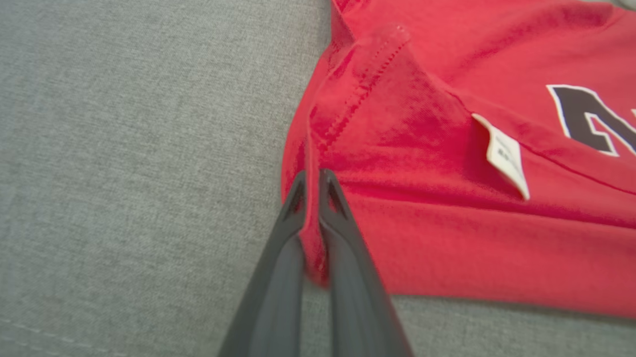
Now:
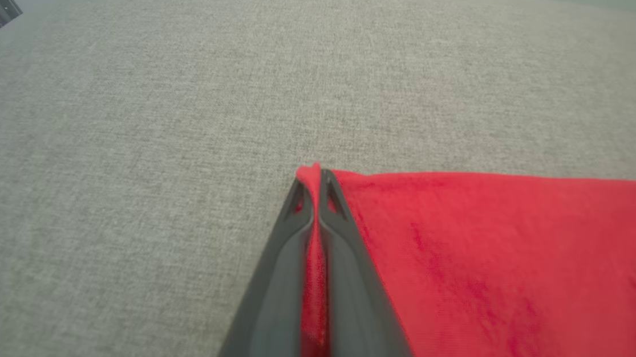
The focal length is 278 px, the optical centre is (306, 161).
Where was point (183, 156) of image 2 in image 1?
out of view
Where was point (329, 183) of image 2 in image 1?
on the gripper
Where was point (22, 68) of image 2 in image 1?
out of view
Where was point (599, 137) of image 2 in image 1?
out of view
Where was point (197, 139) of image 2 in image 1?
out of view
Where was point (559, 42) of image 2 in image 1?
out of view
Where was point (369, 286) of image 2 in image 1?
on the gripper
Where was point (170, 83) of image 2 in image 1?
out of view
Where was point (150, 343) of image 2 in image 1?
out of view
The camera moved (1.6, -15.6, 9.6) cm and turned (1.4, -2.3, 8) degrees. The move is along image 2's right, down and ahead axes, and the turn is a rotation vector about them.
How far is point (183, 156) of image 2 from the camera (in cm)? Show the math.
Match in image 1: out of view, so can't triangulate
Depth ≈ 12.1 cm
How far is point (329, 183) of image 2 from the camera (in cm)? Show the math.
Match in image 1: it moves with the camera, so can't triangulate
Depth ≈ 9.7 cm
